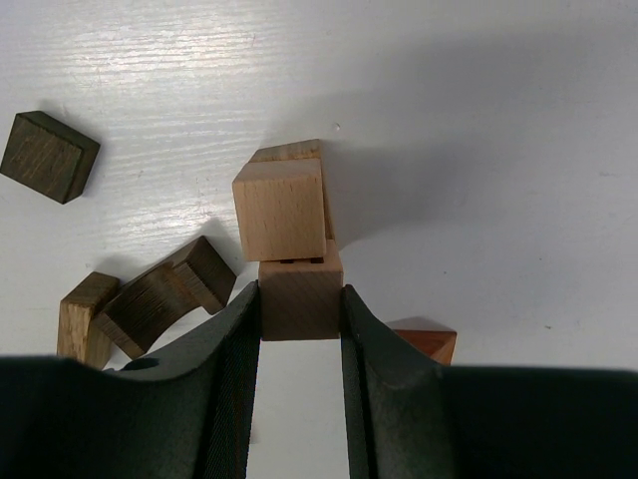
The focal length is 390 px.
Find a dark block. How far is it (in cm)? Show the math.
Position in the image: (50, 157)
Edge pixels: (32, 187), (63, 125)
Size in the image = √((63 − 32)² + (187 − 125)²) = 69 px
Physical size ≈ 3.1 cm
Depth = focal length × physical size / size in the image = 390 × 3.1 / 69 = 17.5 cm
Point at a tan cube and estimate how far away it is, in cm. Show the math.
Position in the image: (277, 194)
Edge pixels: (237, 213), (323, 207)
Size in the image = √((323 − 237)² + (213 − 207)²) = 86 px
Physical size ≈ 2.9 cm
Depth = focal length × physical size / size in the image = 390 × 2.9 / 86 = 13.2 cm
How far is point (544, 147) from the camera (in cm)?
18.4
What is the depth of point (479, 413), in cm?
3.1
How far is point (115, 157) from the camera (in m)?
0.183
